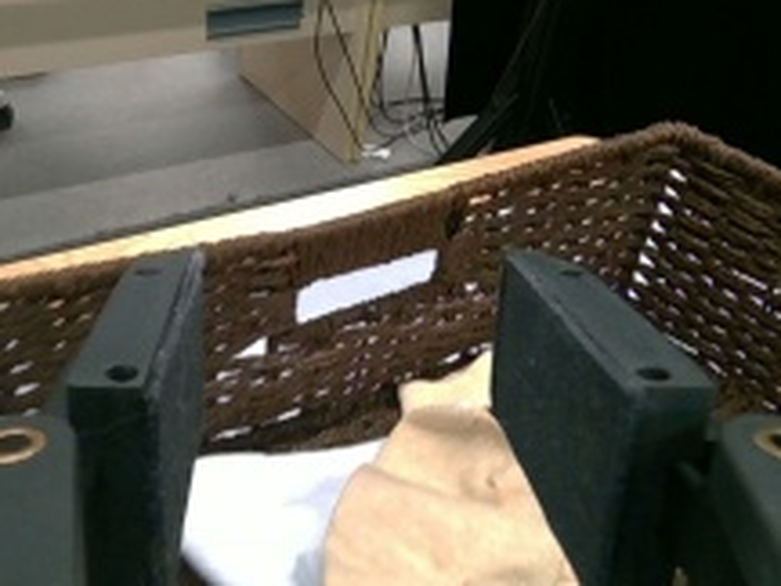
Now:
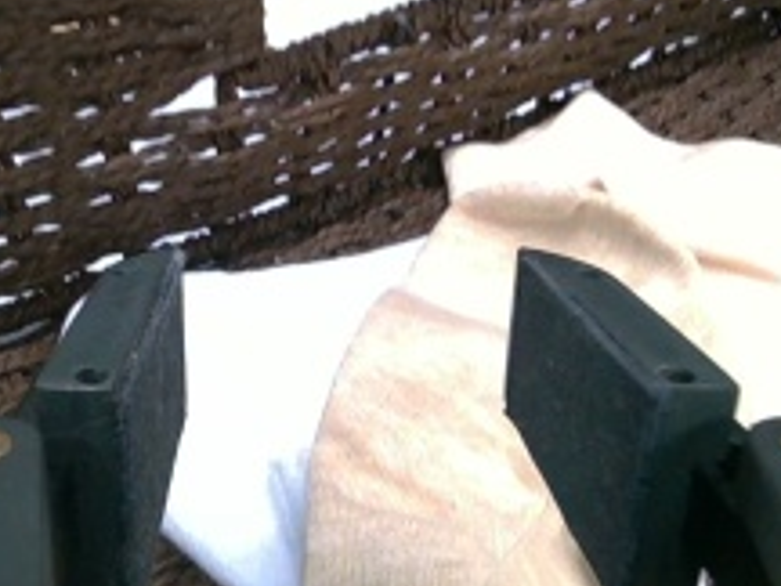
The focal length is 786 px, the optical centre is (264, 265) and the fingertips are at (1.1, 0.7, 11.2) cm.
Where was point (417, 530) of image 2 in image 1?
[379, 580]
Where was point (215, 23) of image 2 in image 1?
[270, 311]
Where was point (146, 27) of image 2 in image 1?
[234, 312]
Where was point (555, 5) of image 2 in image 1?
[464, 300]
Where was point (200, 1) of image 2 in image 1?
[264, 300]
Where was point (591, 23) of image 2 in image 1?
[487, 310]
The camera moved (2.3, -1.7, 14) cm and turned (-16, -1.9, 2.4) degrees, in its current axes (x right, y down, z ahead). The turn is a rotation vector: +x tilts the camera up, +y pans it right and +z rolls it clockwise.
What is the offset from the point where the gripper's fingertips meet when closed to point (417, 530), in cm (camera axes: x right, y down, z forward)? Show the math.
In image 1: (379, 580)
Lens distortion: small
Corrected for the turn = (379, 580) rotated by (16, 1.9, -2.4) degrees = (405, 341)
Parallax in y = 341 - 530 = -189 px
Pixels from centre = 341 - 265 = 76 px
Depth = (focal length * move down - pixels from centre * move ahead) / parallax = (786 * (-1.7) - 76 * 14) / (-189) = (-1336.2 - 1064) / (-189) = -2400.2 / (-189) = 12.7 cm
Right of the camera = (x - centre x) * depth / focal length = (417 - 264) * 12.7 / 786 = 2.5 cm
Down from the camera = (y - centre y) * depth / focal length = (530 - 265) * 12.7 / 786 = 4.3 cm
Offset = (right, down, depth) - fingertips = (2.5, 4.3, 12.7) - (1.1, 0.7, 11.2) = (1.4, 3.6, 1.5) cm
Would closing now pinch that exact spot? no
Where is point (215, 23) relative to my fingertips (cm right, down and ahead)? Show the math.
In image 1: (270, 311)
Lens distortion: small
Corrected for the turn = (270, 311) rotated by (16, 1.9, -2.4) degrees = (294, 88)
Parallax in x = 294 - 215 = 79 px
Pixels from centre = 294 - 264 = 30 px
Depth = (focal length * move right - pixels from centre * move ahead) / parallax = (786 * 2.3 - 30 * 14) / 79 = (1807.8 - 420) / 79 = 1387.8 / 79 = 17.6 cm
Right of the camera = (x - centre x) * depth / focal length = (215 - 264) * 17.6 / 786 = -1.1 cm
Down from the camera = (y - centre y) * depth / focal length = (23 - 265) * 17.6 / 786 = -5.4 cm
Offset = (right, down, depth) - fingertips = (-1.1, -5.4, 17.6) - (1.1, 0.7, 11.2) = (-2.2, -6.1, 6.4) cm
Would closing now pinch that exact spot? no
